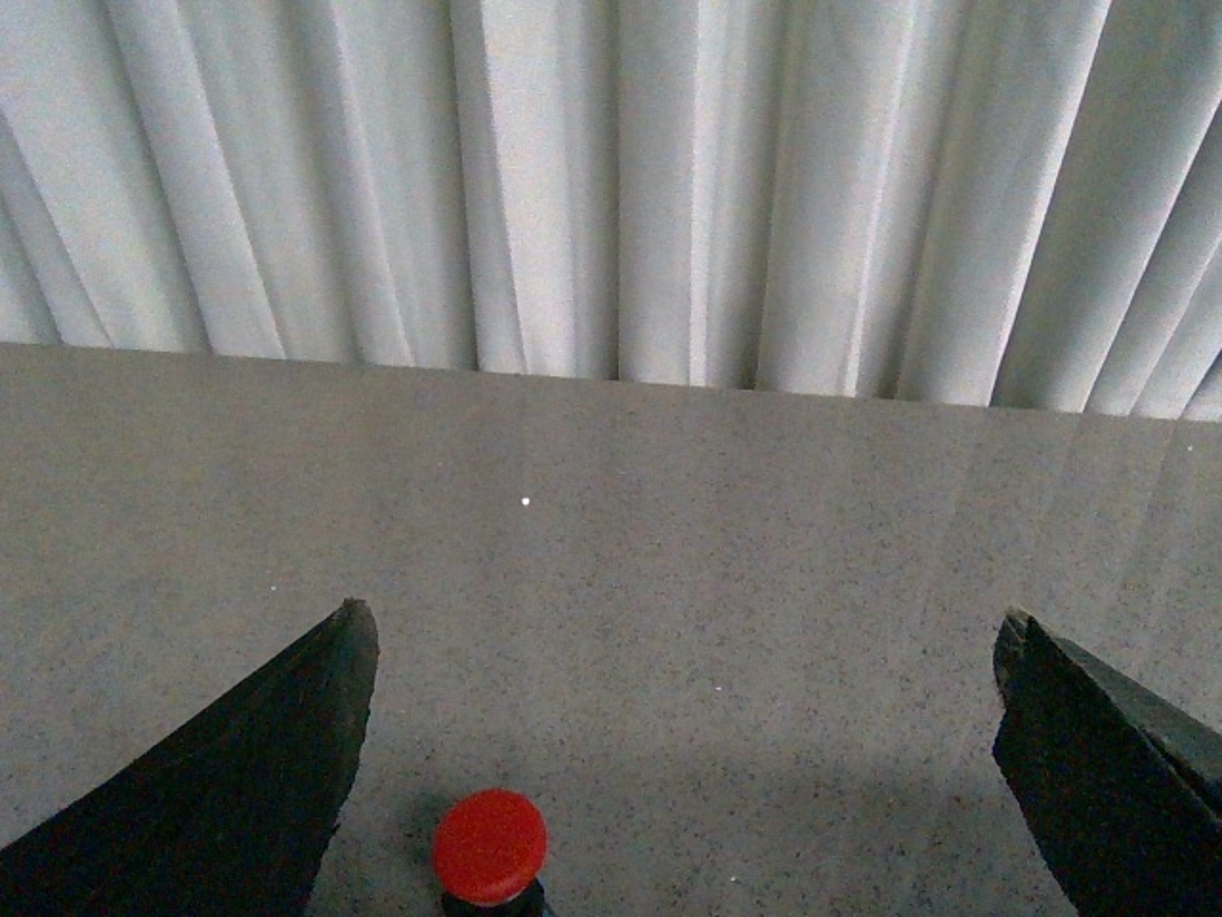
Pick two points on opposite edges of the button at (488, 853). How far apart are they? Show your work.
True size ≈ 3.7 cm
Edge pixels: (432, 853), (547, 853)
Size in the image = 547 − 432 = 115 px
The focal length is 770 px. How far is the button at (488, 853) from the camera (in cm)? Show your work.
Distance from the camera = focal length × true size / size in the image = 770 × 3.7 / 115 = 24.8 cm
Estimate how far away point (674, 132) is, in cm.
57.6
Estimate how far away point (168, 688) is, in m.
0.400
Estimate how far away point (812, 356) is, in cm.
67.5
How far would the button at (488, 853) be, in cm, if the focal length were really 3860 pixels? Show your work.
Distance from the camera = focal length × true size / size in the image = 3860 × 3.7 / 115 = 124.2 cm
